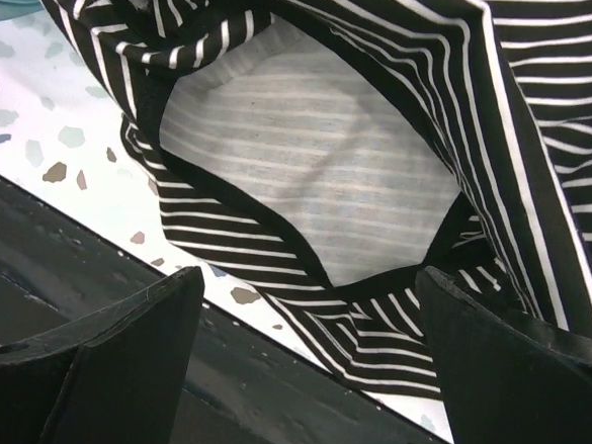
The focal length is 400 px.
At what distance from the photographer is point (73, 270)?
278mm

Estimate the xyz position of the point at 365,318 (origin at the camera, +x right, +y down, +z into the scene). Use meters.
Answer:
(0.040, 0.055, 0.226)

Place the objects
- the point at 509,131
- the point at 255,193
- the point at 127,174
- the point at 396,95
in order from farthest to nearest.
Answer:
1. the point at 127,174
2. the point at 255,193
3. the point at 396,95
4. the point at 509,131

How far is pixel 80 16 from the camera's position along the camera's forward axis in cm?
14.8

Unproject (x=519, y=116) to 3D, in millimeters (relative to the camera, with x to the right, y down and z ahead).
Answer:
(61, -29, 105)

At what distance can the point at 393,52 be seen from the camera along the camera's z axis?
0.449ft

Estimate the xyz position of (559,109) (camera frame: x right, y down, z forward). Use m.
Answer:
(0.110, -0.047, 0.162)

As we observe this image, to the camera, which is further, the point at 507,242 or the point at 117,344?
the point at 507,242

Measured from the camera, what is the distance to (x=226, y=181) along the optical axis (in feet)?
0.71

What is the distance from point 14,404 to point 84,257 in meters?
0.24

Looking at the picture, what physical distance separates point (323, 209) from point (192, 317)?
0.10 m

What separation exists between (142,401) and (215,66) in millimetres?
157

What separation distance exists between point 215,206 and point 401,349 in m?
0.14

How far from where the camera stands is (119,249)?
272 mm

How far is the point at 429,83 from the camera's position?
5.30 inches

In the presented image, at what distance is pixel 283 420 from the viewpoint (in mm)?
262

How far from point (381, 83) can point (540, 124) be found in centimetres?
7.0

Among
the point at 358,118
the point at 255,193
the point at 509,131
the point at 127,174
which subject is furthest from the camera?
the point at 127,174

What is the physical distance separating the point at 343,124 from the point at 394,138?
26mm

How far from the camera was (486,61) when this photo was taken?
0.11 meters

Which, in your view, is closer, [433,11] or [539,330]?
[539,330]

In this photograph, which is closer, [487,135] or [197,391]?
[487,135]

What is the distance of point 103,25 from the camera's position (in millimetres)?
152
